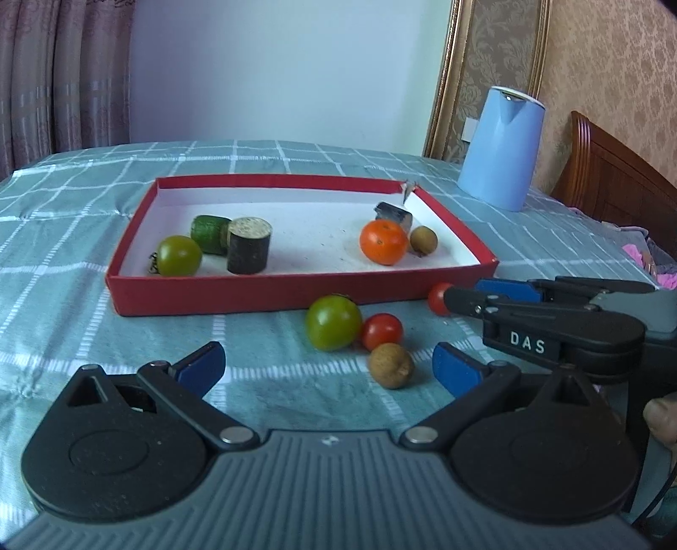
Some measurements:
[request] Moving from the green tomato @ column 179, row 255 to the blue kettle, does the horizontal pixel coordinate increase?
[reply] yes
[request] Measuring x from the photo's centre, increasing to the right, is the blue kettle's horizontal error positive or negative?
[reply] positive
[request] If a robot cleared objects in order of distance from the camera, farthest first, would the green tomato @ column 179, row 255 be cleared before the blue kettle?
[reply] no
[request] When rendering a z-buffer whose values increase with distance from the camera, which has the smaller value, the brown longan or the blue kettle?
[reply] the brown longan
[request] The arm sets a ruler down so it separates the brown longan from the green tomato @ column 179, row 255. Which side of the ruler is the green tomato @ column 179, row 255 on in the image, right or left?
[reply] left
